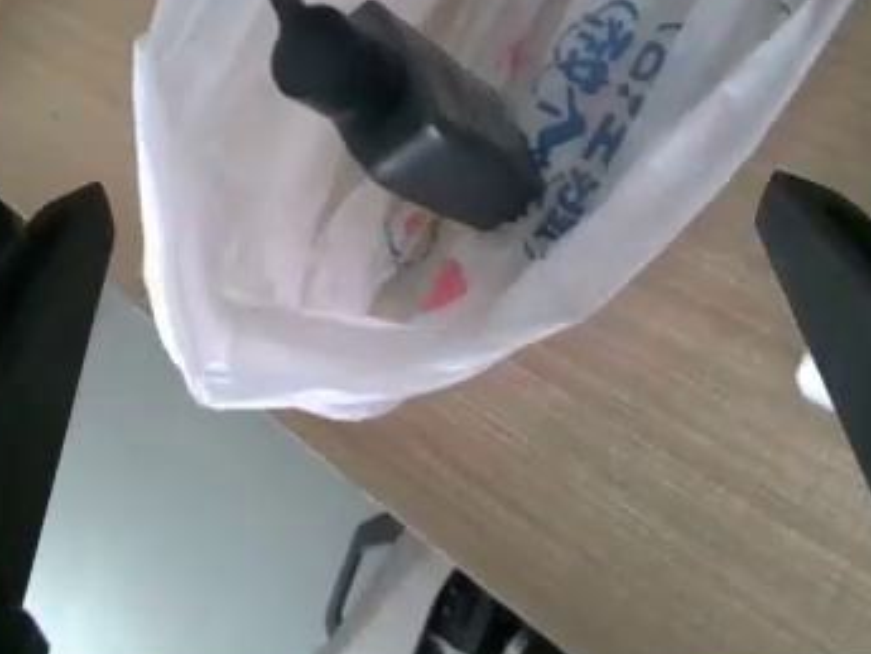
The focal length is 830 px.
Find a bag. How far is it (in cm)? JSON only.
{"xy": [316, 339], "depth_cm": 30.8}
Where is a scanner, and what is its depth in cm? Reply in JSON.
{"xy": [443, 132], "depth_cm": 27.1}
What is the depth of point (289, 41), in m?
0.251
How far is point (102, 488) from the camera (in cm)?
158.1
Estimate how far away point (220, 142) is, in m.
0.347
